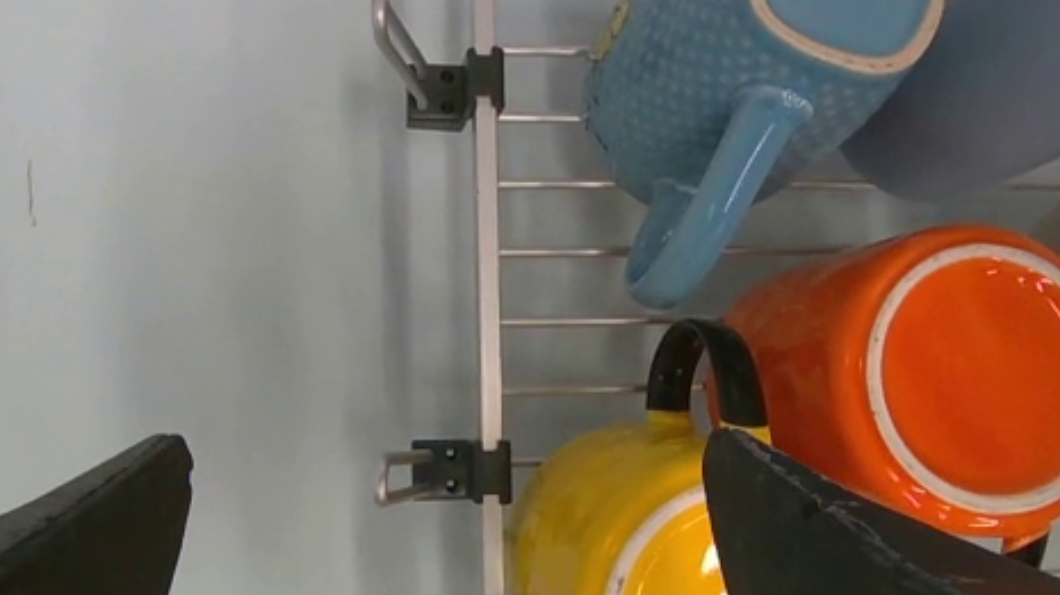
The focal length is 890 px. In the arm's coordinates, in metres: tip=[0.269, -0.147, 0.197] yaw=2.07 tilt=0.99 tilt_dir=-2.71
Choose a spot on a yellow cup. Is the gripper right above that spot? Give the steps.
Yellow cup: at (618, 591)
Where the gripper would land: (402, 445)
Offset right in the picture ≈ 0.047 m
Offset up in the picture ≈ -0.033 m
Picture right, in the arm's axes = (cos(yaw), sin(yaw)) = (cos(2.07), sin(2.07)) = (-0.479, 0.878)
Picture up, in the arm's axes = (-sin(yaw), cos(yaw)) = (-0.878, -0.479)
Move = offset right * picture right + offset up * picture up = 0.047 * (-0.479, 0.878) + (-0.033) * (-0.878, -0.479) = (0.006, 0.057) m
Goal = tip + move = (0.269, -0.147) + (0.006, 0.057) = (0.275, -0.090) m
Distance to move = sqrt(0.006^2 + 0.057^2) = 0.057 m
Lined up (within 0.02 m)? 0.057 >= 0.02, so no
